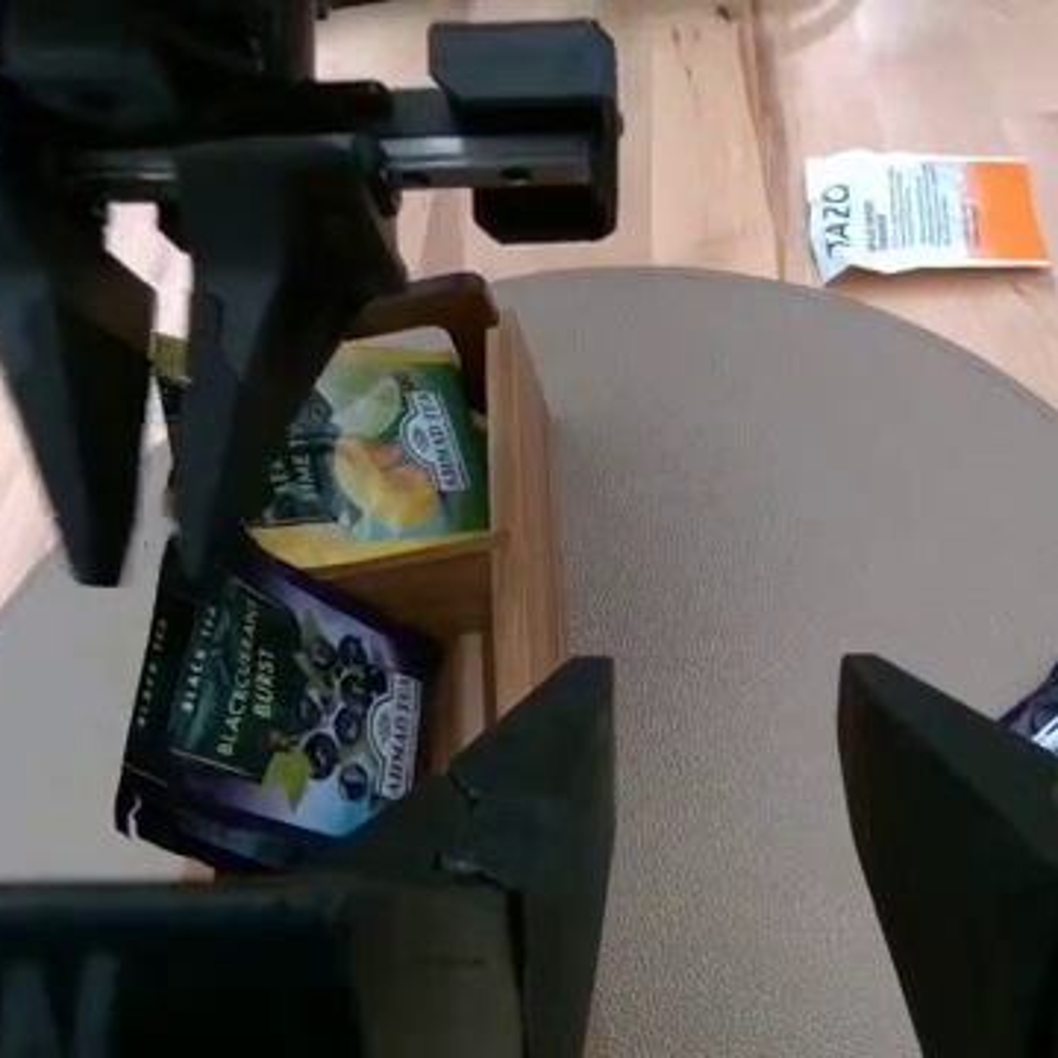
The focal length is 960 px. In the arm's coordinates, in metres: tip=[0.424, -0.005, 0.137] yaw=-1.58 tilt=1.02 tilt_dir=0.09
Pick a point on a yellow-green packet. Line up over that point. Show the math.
Yellow-green packet: pixel (360, 451)
Going straight down, the gripper lands at: (785, 986)
Gap right in the picture: about -0.100 m
Gap up in the picture: about 0.123 m
Picture right, in the arm's axes = (cos(yaw), sin(yaw)) = (cos(-1.58), sin(-1.58)) = (-0.009, -1.000)
Picture up, in the arm's axes = (-sin(yaw), cos(yaw)) = (1.000, -0.009)
Move = gap right * picture right + gap up * picture up = -0.100 * (-0.009, -1.000) + 0.123 * (1.000, -0.009) = (0.124, 0.099) m
Target = tip + move = (0.424, -0.005) + (0.124, 0.099) = (0.548, 0.094) m
Distance to move = sqrt(0.124^2 + 0.099^2) = 0.159 m
Already lined up (within 0.02 m)? 0.159 >= 0.02, so no
